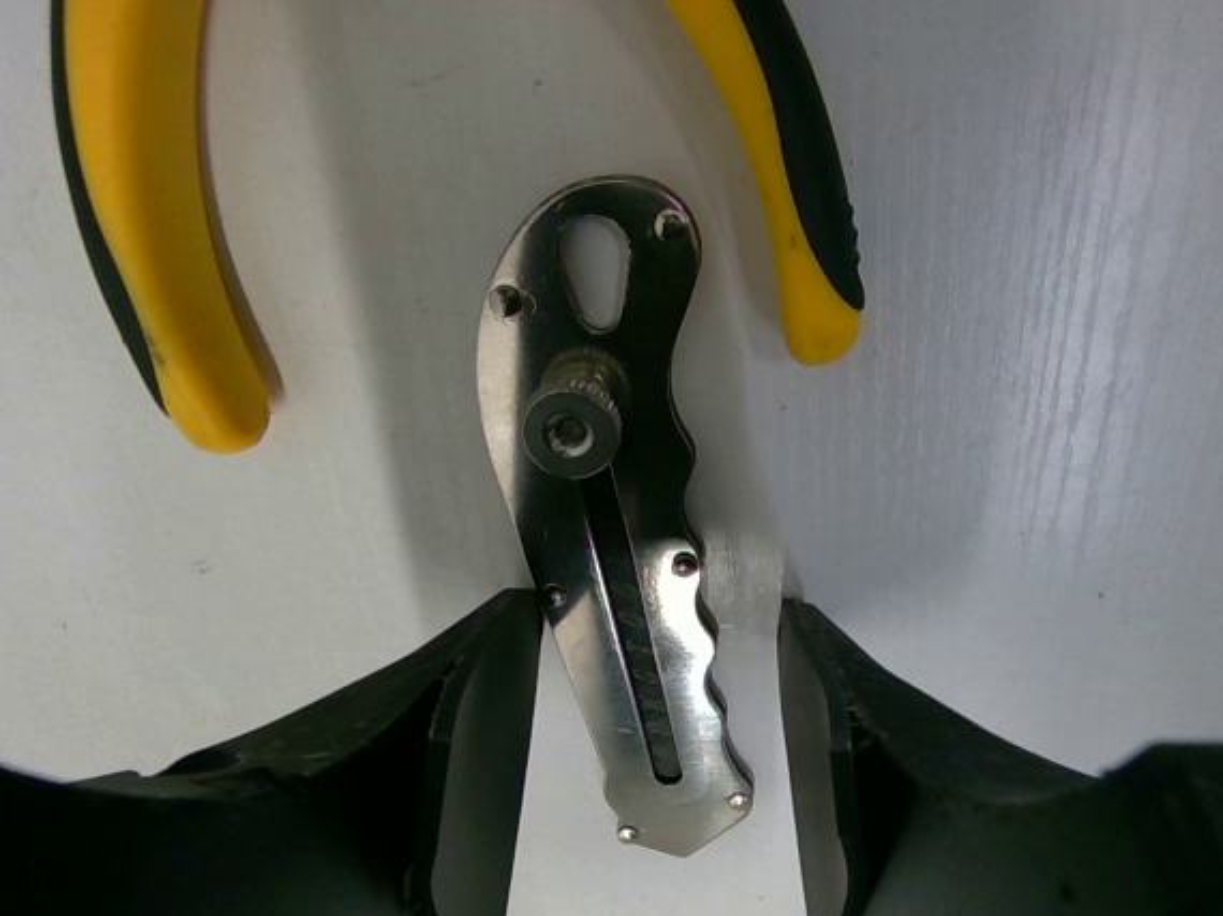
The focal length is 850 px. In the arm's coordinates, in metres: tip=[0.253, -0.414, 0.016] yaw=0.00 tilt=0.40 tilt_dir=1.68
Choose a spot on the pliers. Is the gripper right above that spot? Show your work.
Pliers: at (125, 54)
Going straight down, the gripper lands at: (652, 616)
Gap right in the image ≈ -0.057 m
Gap up in the image ≈ 0.087 m
Image right, in the arm's axes = (cos(yaw), sin(yaw)) = (cos(0.00), sin(0.00)) = (1.000, 0.000)
Image up, in the arm's axes = (-sin(yaw), cos(yaw)) = (0.000, 1.000)
Move = gap right · image right + gap up · image up = -0.057 · (1.000, 0.000) + 0.087 · (0.000, 1.000) = (-0.057, 0.087) m
Goal = tip + move = (0.253, -0.414) + (-0.057, 0.087) = (0.196, -0.327) m
Length of the move = √((-0.057)² + 0.087²) = 0.104 m
Lined up (within 0.02 m)? 0.104 ≥ 0.02, so no
